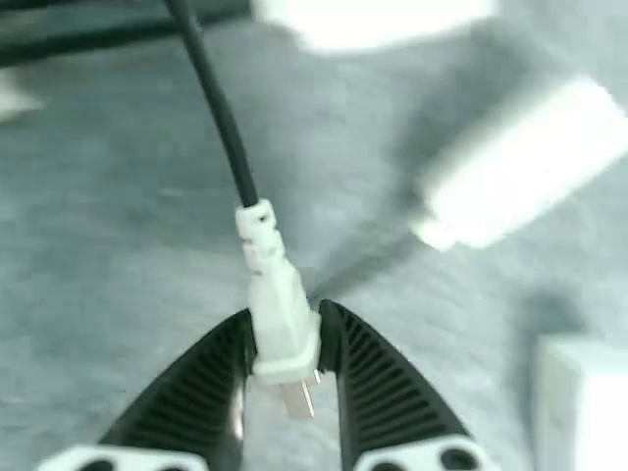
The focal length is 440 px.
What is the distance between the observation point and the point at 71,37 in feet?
0.43

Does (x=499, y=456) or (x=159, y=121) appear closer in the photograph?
(x=159, y=121)

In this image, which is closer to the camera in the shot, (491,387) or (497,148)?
(497,148)

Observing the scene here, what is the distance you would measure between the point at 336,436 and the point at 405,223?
0.08 meters

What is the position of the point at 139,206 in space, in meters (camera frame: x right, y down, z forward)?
(-0.059, -0.009, 0.141)

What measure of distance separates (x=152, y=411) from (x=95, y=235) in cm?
7.9

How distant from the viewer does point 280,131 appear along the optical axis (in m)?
0.14

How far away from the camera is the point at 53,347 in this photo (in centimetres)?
14.9

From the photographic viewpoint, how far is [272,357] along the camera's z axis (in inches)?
4.36

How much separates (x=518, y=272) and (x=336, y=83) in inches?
3.37

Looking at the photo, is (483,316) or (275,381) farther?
(483,316)

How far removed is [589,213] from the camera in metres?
0.14

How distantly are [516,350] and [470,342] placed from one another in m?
0.02

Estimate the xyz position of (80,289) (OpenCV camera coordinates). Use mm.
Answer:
(-80, 18, 146)

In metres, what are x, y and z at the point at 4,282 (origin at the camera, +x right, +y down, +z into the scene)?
(-0.105, 0.015, 0.145)

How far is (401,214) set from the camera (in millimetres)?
143

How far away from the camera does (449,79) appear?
0.14 metres

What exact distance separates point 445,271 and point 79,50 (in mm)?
133

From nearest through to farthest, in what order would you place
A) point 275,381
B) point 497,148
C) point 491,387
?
point 275,381 → point 497,148 → point 491,387

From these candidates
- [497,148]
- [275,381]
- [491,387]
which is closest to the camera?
[275,381]

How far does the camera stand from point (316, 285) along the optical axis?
14.7 centimetres

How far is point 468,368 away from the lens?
153 mm
